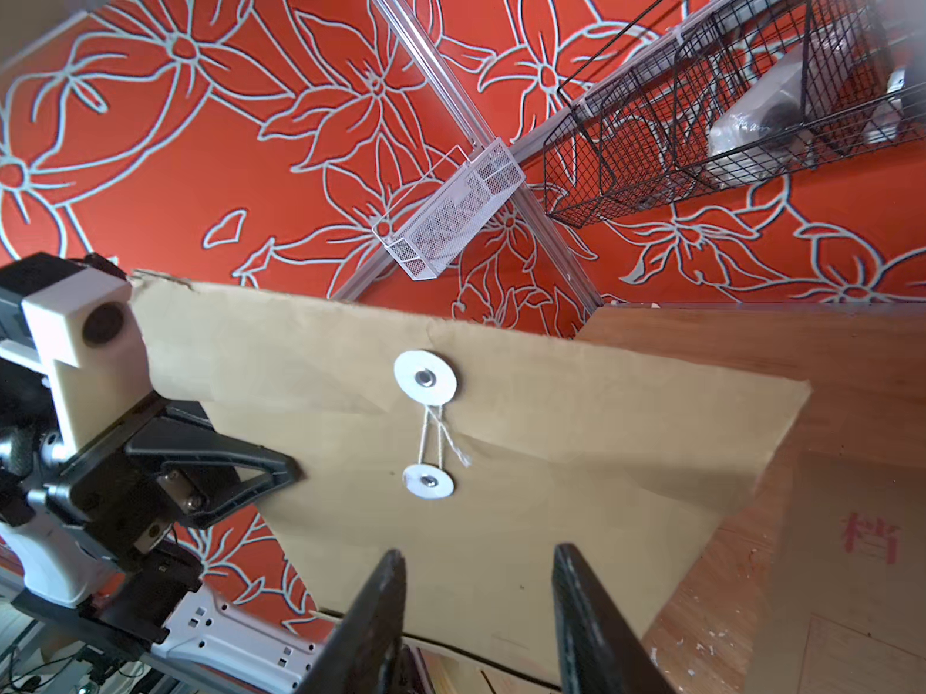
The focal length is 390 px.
Planning a pinch grasp: is the white disc at (x=423, y=372) narrower than the 0.011 meters finger gap? Reply YES or NO.
Answer:
NO
Tell me the distance from the camera to the white disc at (x=423, y=372). Use metres. A rough figure will do. Just the number.
Answer:
0.14
